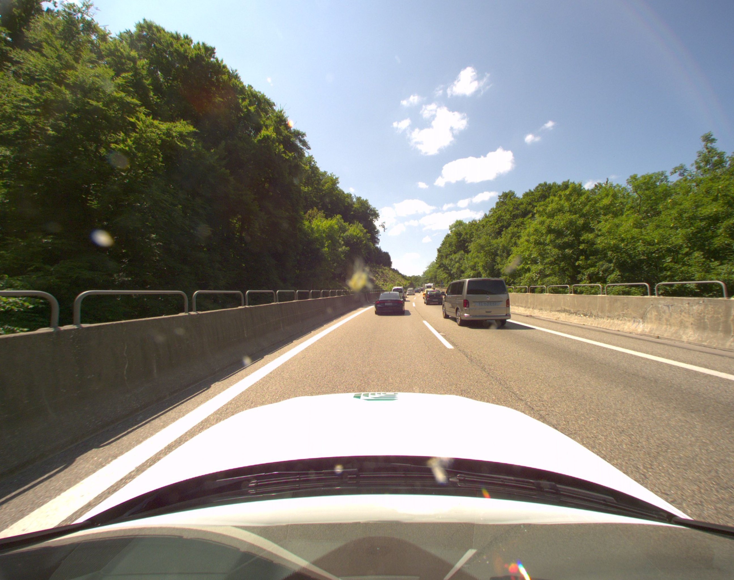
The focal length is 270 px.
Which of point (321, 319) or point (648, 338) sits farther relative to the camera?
point (321, 319)

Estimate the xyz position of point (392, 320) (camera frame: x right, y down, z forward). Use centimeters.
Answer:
(99, 156, 1367)

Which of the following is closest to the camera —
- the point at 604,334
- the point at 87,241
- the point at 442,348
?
the point at 442,348

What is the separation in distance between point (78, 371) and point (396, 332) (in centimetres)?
786

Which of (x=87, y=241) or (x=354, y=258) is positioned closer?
(x=87, y=241)

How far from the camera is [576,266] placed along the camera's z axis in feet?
65.2

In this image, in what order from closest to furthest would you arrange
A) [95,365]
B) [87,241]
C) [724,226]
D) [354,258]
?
1. [95,365]
2. [724,226]
3. [87,241]
4. [354,258]

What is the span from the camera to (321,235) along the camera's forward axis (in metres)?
47.4

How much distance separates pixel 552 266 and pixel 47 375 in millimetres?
31448

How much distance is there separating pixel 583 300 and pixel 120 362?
45.8 feet

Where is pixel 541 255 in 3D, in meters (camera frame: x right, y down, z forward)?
(15.23, -2.95, 24.77)

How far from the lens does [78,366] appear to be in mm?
2992

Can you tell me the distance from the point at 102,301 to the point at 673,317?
28.3 metres

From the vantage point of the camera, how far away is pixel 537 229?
21526mm

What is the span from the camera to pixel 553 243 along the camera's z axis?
19.5 metres

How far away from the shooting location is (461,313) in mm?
10510

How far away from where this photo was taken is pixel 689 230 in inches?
523

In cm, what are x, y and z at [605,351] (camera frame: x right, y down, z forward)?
(533, 142, 629)

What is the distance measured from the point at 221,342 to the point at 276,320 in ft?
9.33

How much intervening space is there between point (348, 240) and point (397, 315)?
207ft

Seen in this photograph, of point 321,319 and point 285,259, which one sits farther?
point 285,259

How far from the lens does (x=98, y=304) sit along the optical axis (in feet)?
57.9

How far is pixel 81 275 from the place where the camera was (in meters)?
15.2
